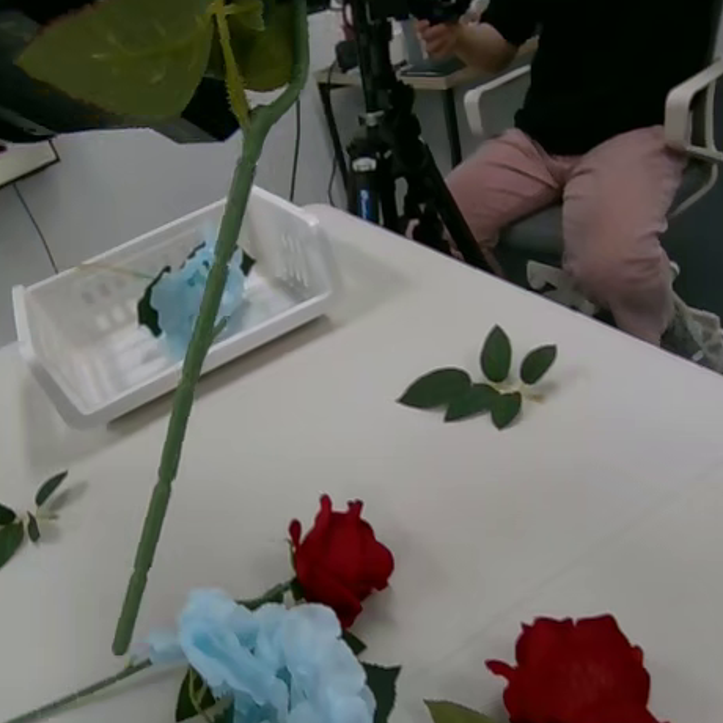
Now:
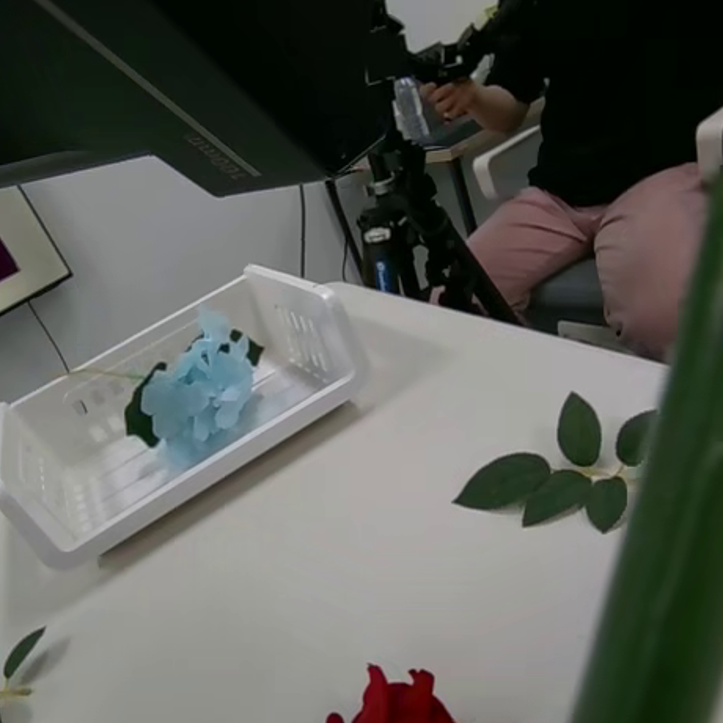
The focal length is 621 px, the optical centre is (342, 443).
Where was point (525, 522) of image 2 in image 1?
[446, 419]
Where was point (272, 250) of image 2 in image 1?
[261, 157]
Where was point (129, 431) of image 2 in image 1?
[141, 321]
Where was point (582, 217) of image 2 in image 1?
[556, 165]
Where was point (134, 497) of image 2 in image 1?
[136, 378]
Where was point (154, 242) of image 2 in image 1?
[144, 136]
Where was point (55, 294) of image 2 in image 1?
[41, 179]
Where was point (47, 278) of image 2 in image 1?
[35, 162]
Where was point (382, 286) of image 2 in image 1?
[364, 214]
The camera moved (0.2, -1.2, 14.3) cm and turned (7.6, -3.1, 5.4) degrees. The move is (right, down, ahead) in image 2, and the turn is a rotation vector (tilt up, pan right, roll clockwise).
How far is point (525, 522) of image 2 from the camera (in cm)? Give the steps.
Match in image 1: (446, 419)
Lens distortion: small
Corrected for the turn = (446, 419) rotated by (-7.6, 3.1, -5.4) degrees = (482, 490)
Disparity in x = 482 - 525 = -43 px
Pixels from centre = 482 - 342 = 140 px
Depth = (focal length * move right - pixels from centre * move ahead) / disparity = (621 * 0.2 - 140 * 14.3) / (-43) = (124.2 - 2002) / (-43) = -1877.8 / (-43) = 43.7 cm
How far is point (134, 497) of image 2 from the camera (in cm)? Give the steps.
Match in image 1: (136, 378)
Lens distortion: small
Corrected for the turn = (136, 378) rotated by (-7.6, 3.1, -5.4) degrees = (172, 479)
Disparity in x = 172 - 134 = 38 px
Pixels from centre = 172 - 342 = -170 px
Depth = (focal length * move right - pixels from centre * move ahead) / disparity = (621 * 0.2 - (-170) * 14.3) / 38 = (124.2 - (-2431)) / 38 = 2555.2 / 38 = 67.2 cm
